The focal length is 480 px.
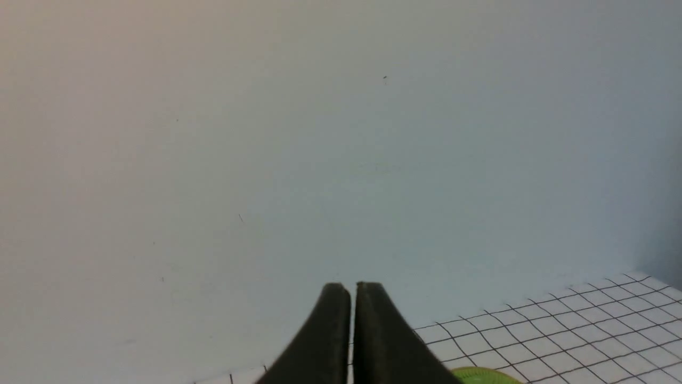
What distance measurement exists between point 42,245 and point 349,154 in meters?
0.358

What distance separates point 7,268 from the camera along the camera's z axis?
0.513 m

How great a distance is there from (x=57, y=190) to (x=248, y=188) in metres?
0.197

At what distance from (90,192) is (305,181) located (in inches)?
9.32

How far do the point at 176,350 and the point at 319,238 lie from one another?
9.04 inches

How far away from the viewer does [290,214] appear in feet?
1.990

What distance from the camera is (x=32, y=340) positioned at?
1.799 ft

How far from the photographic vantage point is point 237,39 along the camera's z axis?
1.689 ft

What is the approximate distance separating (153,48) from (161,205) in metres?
0.170

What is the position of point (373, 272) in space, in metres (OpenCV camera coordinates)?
(0.043, 0.106, 0.683)

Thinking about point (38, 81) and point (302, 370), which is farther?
point (38, 81)

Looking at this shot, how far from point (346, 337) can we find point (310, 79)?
49.5cm

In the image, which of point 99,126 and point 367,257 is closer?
point 99,126

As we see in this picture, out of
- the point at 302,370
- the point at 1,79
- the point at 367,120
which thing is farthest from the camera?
the point at 367,120

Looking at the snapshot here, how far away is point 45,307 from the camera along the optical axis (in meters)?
0.541

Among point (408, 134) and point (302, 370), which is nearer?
point (302, 370)

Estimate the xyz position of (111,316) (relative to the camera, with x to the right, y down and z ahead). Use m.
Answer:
(-0.273, 0.140, 0.571)

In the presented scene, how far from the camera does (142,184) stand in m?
0.531

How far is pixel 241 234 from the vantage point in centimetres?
59.2

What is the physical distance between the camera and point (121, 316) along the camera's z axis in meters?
0.575

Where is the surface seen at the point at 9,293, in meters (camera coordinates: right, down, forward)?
(-0.361, 0.103, 0.523)

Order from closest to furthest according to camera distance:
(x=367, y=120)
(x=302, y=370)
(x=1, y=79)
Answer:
(x=302, y=370) → (x=1, y=79) → (x=367, y=120)

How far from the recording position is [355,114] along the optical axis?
0.591 metres
